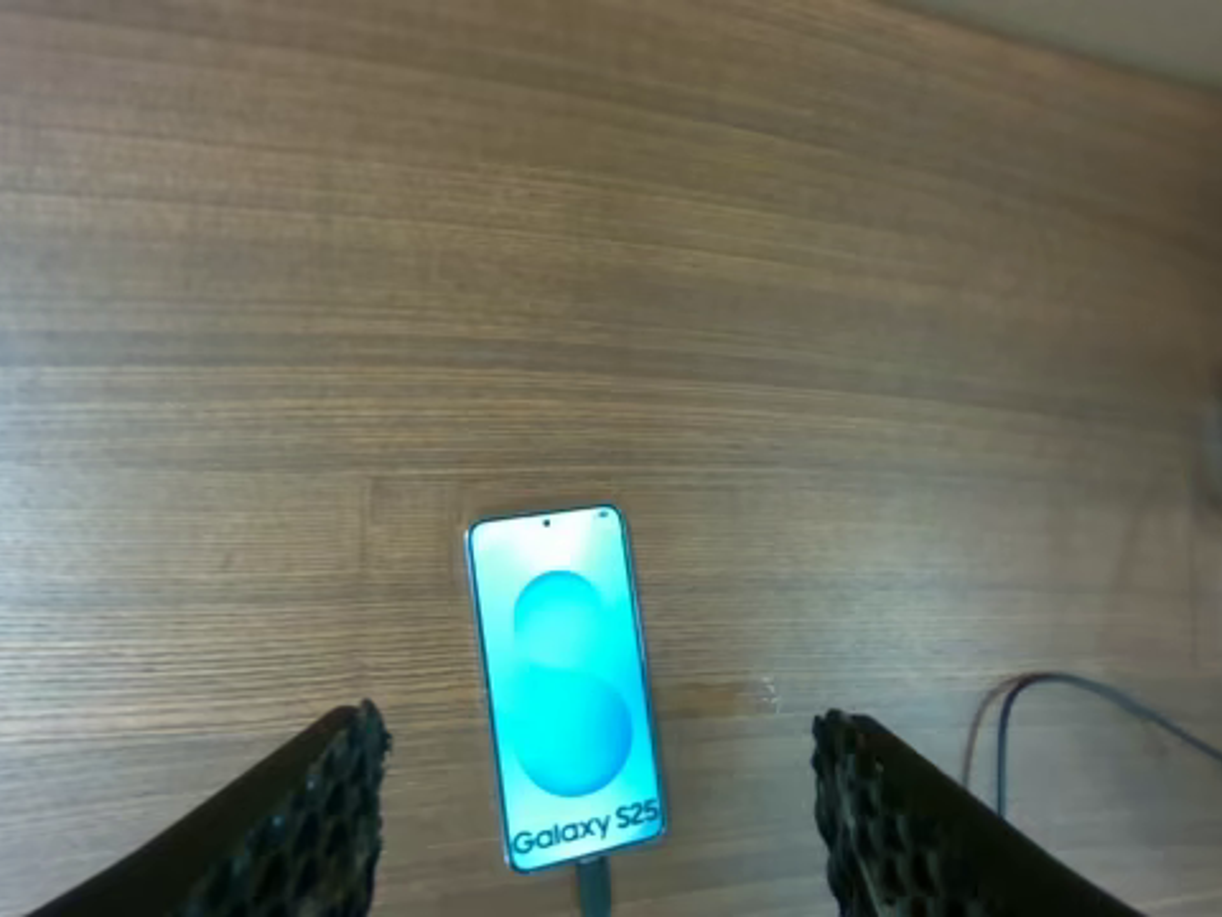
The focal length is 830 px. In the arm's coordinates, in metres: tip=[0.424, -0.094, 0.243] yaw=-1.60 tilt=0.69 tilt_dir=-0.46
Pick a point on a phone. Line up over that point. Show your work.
Phone: pixel (551, 559)
Where the gripper would land: (406, 639)
Error right in the picture ≈ 0.058 m
Error up in the picture ≈ 0.034 m
Picture right, in the arm's axes = (cos(yaw), sin(yaw)) = (cos(-1.60), sin(-1.60)) = (-0.029, -1.000)
Picture up, in the arm's axes = (-sin(yaw), cos(yaw)) = (1.000, -0.029)
Move = error right · picture right + error up · picture up = 0.058 · (-0.029, -1.000) + 0.034 · (1.000, -0.029) = (0.032, -0.059) m
Goal = tip + move = (0.424, -0.094) + (0.032, -0.059) = (0.456, -0.153) m
Distance to move = √(0.032² + (-0.059)²) = 0.067 m
Already lined up (within 0.02 m)? 0.067 ≥ 0.02, so no
